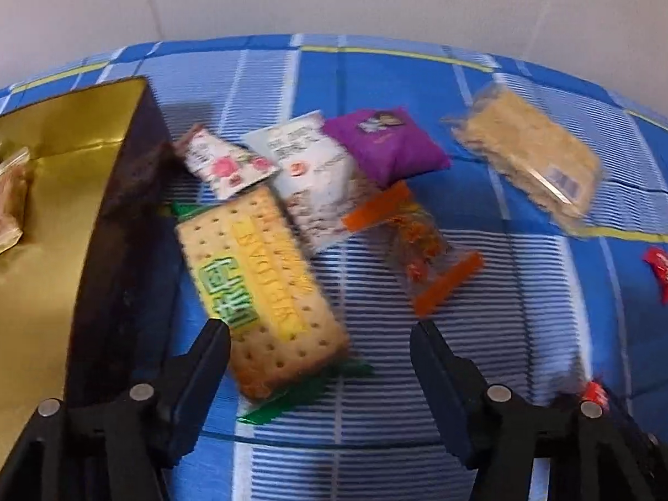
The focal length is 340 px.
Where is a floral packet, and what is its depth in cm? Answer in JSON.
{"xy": [226, 166], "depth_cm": 16.5}
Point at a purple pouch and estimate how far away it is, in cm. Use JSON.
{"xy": [386, 143], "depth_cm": 16.2}
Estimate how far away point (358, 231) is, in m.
0.157
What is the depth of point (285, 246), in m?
0.148
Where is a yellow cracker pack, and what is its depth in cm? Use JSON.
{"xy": [261, 290], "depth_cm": 13.7}
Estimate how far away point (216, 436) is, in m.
0.123
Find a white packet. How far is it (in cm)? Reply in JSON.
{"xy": [311, 175], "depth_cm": 17.3}
